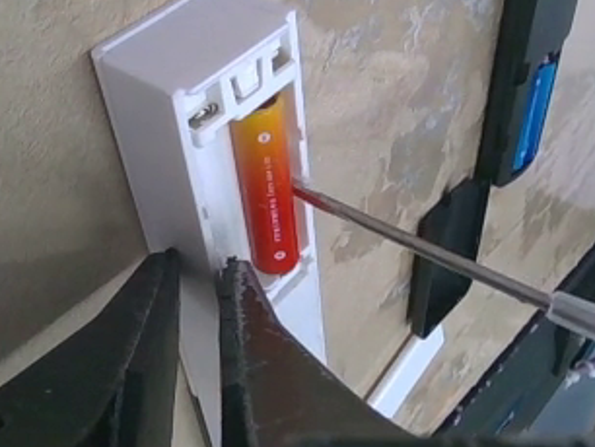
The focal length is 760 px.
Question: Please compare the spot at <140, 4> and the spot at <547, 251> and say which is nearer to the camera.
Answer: The spot at <140, 4> is closest.

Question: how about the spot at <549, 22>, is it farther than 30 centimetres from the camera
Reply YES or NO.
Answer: NO

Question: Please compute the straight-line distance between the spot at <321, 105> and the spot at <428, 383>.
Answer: My estimate is 20.8 centimetres.

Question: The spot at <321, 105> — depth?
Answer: 18.5 centimetres.

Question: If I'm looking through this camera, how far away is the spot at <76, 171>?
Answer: 13.1 centimetres from the camera.

